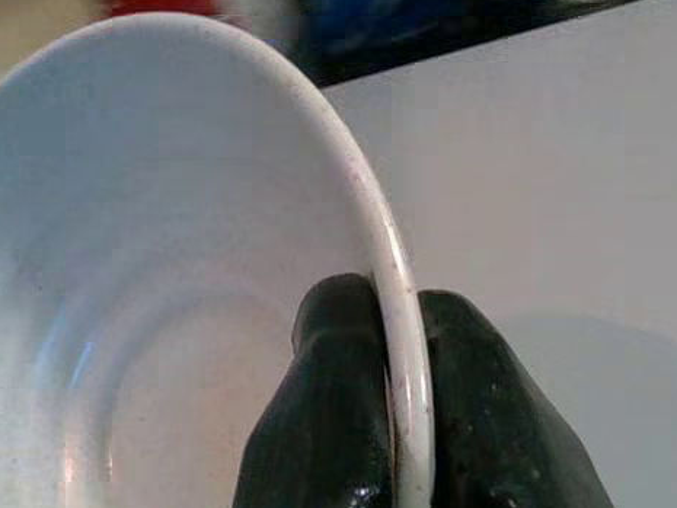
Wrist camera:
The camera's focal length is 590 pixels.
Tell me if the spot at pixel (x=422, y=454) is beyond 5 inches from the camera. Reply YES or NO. NO.
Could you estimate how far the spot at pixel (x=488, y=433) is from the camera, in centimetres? Looks like 6.0 centimetres.
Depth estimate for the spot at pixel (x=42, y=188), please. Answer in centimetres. 15.0 centimetres from the camera.
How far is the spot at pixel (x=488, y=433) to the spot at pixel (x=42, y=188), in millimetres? The distance is about 132 millimetres.
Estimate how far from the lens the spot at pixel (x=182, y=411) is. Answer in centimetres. About 14.3 centimetres from the camera.
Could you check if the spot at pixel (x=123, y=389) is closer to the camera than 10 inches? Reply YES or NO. YES.
